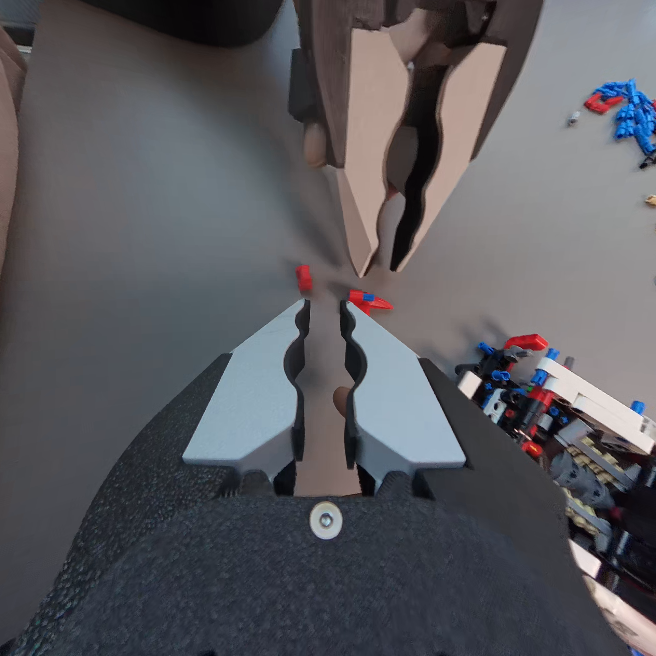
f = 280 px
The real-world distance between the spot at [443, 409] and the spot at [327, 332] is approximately 10.3 cm.
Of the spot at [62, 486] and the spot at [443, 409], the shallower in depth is the spot at [443, 409].
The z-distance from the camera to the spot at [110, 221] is 16.3 cm.
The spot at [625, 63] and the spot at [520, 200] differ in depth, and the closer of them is the spot at [520, 200].
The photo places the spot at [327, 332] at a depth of 17.2 cm.
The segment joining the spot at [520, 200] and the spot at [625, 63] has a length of 18.0 cm.
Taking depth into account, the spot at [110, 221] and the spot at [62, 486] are 14.6 cm apart.
